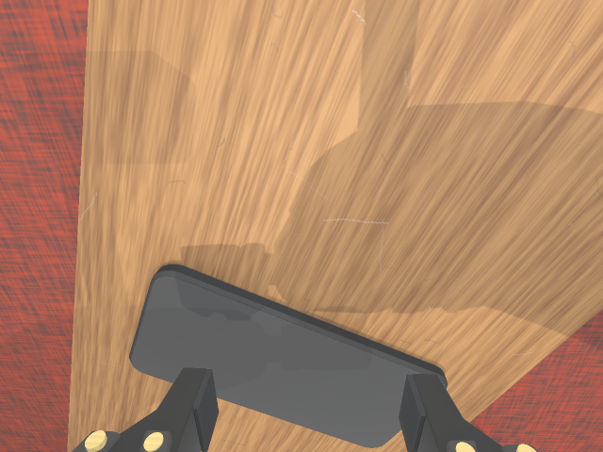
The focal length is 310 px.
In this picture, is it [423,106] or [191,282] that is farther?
[191,282]

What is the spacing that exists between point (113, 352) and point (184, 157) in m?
0.126

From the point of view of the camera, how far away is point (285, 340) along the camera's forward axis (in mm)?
148

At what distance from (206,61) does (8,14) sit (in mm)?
65

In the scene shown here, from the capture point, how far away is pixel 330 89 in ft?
0.339

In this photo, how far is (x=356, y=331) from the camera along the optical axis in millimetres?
154

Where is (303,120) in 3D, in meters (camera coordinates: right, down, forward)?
(0.001, -0.037, 0.108)

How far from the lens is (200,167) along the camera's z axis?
11.9 centimetres

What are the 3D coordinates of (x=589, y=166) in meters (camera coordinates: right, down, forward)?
(0.102, -0.021, 0.110)

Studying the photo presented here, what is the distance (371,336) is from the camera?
155 mm

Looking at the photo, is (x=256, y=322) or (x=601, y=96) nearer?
(x=601, y=96)

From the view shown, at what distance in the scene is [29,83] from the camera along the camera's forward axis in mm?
109

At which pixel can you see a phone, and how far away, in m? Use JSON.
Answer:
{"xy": [273, 357], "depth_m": 0.154}

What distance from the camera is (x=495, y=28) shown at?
0.305ft

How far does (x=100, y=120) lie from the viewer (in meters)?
0.112

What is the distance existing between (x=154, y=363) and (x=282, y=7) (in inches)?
6.67

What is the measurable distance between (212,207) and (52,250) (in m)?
0.082
